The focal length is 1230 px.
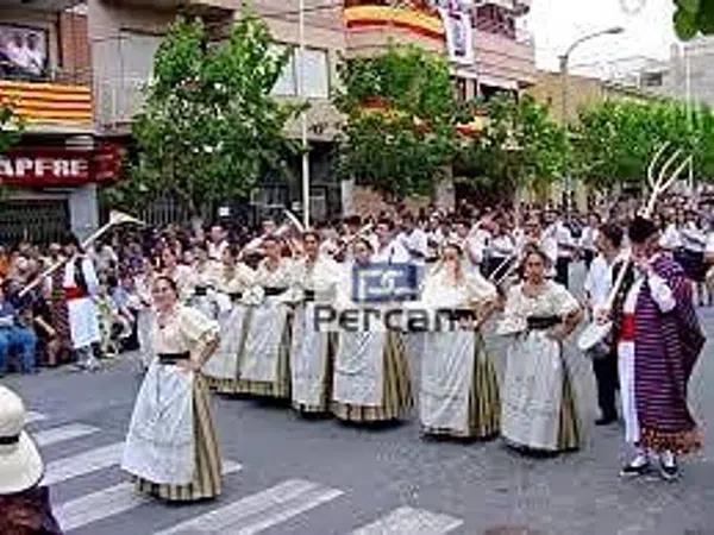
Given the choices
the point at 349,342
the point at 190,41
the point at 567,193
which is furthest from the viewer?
the point at 567,193

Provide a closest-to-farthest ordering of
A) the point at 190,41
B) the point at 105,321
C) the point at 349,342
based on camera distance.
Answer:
the point at 349,342
the point at 105,321
the point at 190,41

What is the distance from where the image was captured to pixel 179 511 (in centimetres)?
823

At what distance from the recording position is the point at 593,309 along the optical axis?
9867 mm

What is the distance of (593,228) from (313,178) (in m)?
10.6

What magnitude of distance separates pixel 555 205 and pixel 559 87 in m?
10.9

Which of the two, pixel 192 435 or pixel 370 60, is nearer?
pixel 192 435

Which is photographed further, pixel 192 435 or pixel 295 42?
pixel 295 42

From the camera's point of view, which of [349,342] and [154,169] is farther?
[154,169]

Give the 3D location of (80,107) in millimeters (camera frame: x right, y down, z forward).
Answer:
(-5166, -2989, 22906)

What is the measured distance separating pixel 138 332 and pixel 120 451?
4885 millimetres

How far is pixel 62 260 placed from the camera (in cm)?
1548

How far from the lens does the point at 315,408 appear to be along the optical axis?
1088 centimetres

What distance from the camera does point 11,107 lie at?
63.5 feet

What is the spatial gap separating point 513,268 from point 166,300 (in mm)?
4911

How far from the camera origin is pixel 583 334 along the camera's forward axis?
991 centimetres

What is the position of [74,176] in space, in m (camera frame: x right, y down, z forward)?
(-5.31, -1.71, 23.03)

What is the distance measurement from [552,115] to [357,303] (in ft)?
123

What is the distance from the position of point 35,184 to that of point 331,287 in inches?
492

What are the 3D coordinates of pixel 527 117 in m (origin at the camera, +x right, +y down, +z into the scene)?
(4.89, -4.31, 35.09)

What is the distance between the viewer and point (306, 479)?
8.91 meters

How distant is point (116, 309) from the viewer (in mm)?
16359

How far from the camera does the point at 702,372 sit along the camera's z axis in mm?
12445
